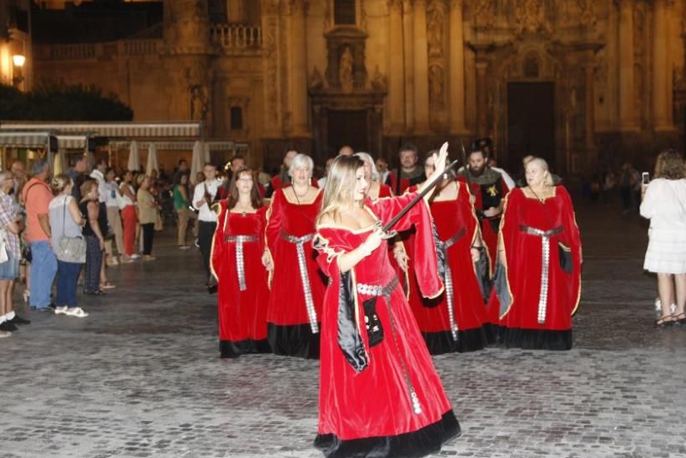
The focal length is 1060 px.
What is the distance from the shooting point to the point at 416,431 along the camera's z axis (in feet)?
23.5

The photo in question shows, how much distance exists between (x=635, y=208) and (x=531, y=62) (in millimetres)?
8710

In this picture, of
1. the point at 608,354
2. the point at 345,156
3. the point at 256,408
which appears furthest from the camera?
the point at 608,354

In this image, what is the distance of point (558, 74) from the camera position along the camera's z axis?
135ft

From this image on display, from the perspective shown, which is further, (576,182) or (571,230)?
(576,182)

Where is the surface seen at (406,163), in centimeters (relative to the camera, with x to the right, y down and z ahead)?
(78, -81, 1308)

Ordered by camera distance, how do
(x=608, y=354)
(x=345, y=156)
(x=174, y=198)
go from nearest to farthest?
(x=345, y=156) < (x=608, y=354) < (x=174, y=198)

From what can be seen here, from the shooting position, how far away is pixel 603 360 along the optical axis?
10.5 m

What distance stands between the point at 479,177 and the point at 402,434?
708cm

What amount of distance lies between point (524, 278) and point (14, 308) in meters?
7.67

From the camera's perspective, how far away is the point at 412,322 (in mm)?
7324

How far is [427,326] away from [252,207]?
2295 millimetres

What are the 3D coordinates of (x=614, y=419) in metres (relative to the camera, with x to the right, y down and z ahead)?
(2.09, 1.47, 8.16)

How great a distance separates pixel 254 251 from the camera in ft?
37.5

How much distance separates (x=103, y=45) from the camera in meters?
44.9

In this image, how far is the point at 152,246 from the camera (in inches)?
1008

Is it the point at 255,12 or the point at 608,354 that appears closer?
the point at 608,354

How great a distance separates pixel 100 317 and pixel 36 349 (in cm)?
237

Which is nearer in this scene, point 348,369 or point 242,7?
point 348,369

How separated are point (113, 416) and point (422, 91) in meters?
31.5

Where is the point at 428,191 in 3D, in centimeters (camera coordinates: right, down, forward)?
(54, -24, 671)

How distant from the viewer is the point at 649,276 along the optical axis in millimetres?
17377

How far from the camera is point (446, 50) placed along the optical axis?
39.1 meters
